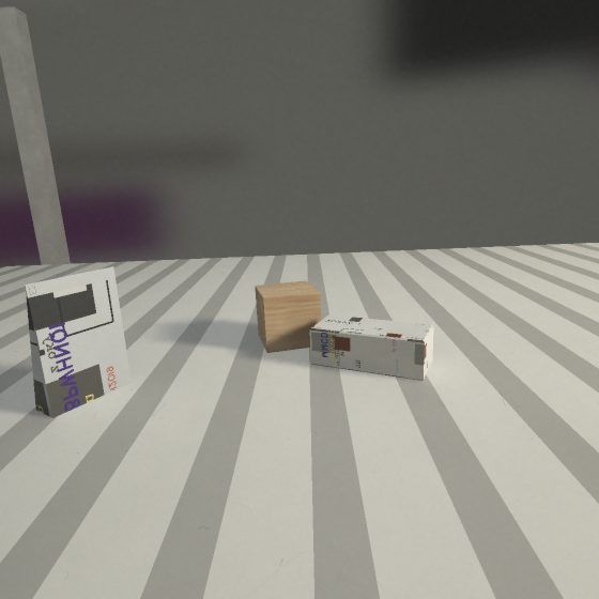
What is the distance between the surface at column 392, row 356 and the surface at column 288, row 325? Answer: 7.4 cm
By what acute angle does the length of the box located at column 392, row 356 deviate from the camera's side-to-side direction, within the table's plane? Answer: 25 degrees
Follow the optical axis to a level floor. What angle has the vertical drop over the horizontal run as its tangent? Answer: 15 degrees
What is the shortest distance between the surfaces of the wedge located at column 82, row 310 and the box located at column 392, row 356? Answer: 10.4 cm
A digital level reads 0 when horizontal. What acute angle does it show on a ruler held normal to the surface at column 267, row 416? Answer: 90 degrees
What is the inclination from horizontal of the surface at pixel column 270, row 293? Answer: 2 degrees
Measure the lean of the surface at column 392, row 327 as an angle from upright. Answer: 90 degrees
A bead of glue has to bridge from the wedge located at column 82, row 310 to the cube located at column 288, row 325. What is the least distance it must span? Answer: 8.3 cm
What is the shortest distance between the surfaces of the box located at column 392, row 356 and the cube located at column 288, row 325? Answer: 0.6 cm
